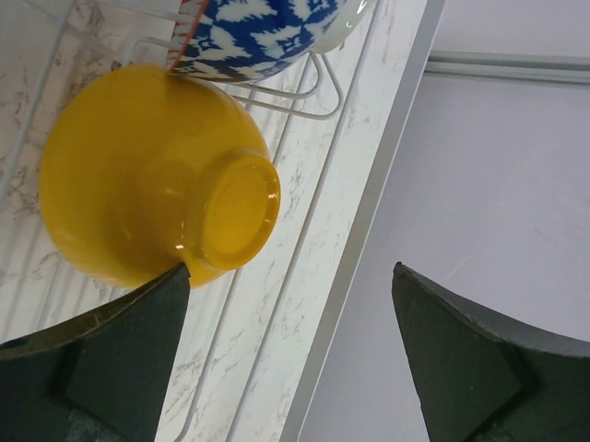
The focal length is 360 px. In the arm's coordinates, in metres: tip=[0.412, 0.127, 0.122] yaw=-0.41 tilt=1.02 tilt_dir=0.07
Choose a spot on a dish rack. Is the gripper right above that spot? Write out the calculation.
Dish rack: at (83, 48)
Spot straight below the gripper: (239, 252)
Offset right in the picture ≈ -0.008 m
Offset up in the picture ≈ 0.084 m
Picture right, in the arm's axes = (cos(yaw), sin(yaw)) = (cos(-0.41), sin(-0.41)) = (0.917, -0.399)
Picture up, in the arm's axes = (-sin(yaw), cos(yaw)) = (0.399, 0.917)
Move = offset right · picture right + offset up · picture up = -0.008 · (0.917, -0.399) + 0.084 · (0.399, 0.917) = (0.026, 0.080) m
Goal = tip + move = (0.412, 0.127) + (0.026, 0.080) = (0.438, 0.207) m
Distance to move = √(0.026² + 0.080²) = 0.084 m
Lined up (within 0.02 m)? 0.084 ≥ 0.02, so no
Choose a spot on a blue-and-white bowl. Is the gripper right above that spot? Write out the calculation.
Blue-and-white bowl: at (238, 40)
Spot straight below the gripper: (239, 252)
Offset right in the picture ≈ -0.011 m
Offset up in the picture ≈ 0.086 m
Picture right, in the arm's axes = (cos(yaw), sin(yaw)) = (cos(-0.41), sin(-0.41)) = (0.917, -0.399)
Picture up, in the arm's axes = (-sin(yaw), cos(yaw)) = (0.399, 0.917)
Move = offset right · picture right + offset up · picture up = -0.011 · (0.917, -0.399) + 0.086 · (0.399, 0.917) = (0.024, 0.083) m
Goal = tip + move = (0.412, 0.127) + (0.024, 0.083) = (0.436, 0.210) m
Distance to move = √(0.024² + 0.083²) = 0.086 m
Lined up (within 0.02 m)? 0.086 ≥ 0.02, so no
